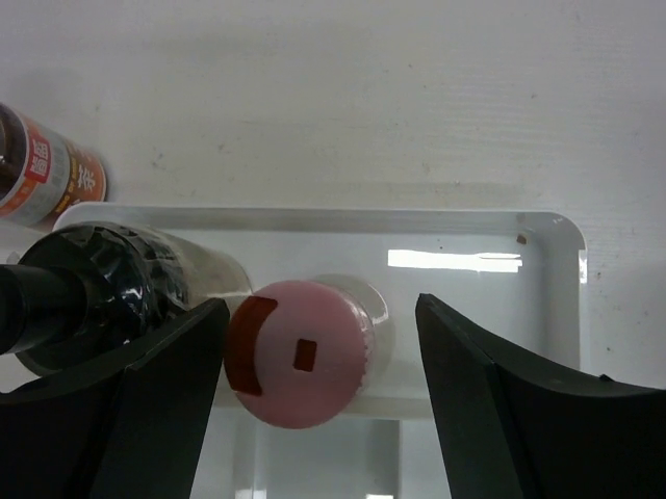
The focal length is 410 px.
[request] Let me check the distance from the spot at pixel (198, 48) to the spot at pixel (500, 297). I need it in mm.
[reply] 247 mm
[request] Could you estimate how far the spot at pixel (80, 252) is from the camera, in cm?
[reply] 13.4 cm
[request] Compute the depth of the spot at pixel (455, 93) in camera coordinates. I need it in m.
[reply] 0.249 m
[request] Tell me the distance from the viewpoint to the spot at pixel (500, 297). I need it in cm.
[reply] 22.7 cm
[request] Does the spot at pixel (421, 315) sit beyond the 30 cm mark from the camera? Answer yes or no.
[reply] No
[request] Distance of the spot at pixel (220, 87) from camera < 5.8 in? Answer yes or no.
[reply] No
